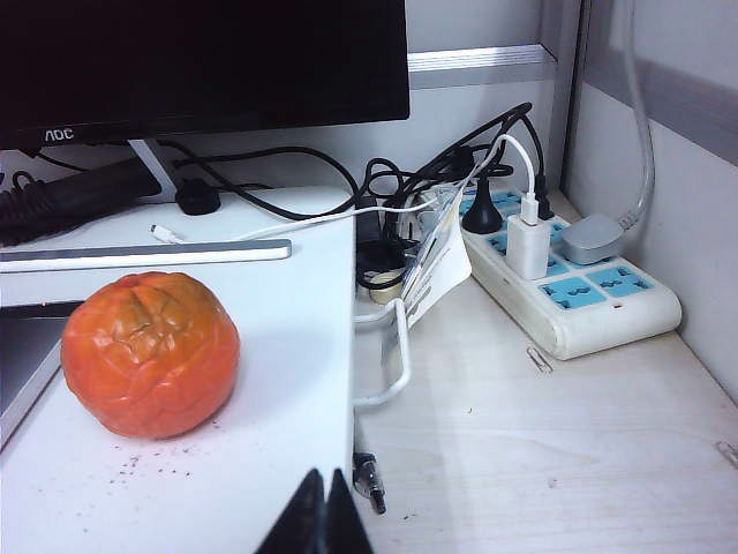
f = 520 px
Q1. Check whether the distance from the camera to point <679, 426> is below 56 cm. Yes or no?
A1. yes

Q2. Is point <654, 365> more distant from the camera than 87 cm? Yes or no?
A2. no

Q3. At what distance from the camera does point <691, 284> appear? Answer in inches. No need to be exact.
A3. 14 in

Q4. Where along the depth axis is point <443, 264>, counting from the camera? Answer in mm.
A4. 351 mm

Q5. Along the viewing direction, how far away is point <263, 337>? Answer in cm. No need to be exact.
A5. 31 cm

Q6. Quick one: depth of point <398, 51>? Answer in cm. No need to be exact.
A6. 38 cm

